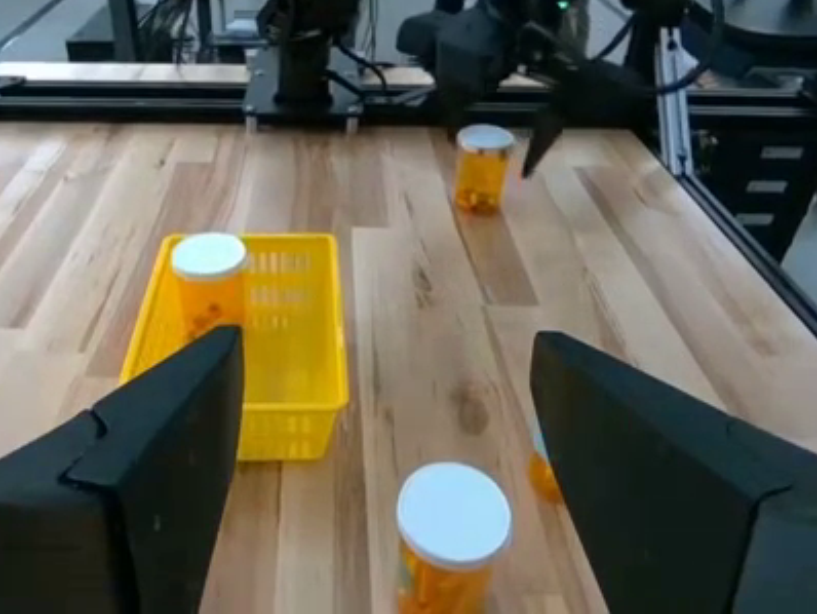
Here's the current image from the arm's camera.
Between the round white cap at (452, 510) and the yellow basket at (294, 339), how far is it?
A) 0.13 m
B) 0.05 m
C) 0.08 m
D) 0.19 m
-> D) 0.19 m
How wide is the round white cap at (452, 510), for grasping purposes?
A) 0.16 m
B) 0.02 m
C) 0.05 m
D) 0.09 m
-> C) 0.05 m
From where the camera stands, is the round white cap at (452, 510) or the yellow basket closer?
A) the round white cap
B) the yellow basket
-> A) the round white cap
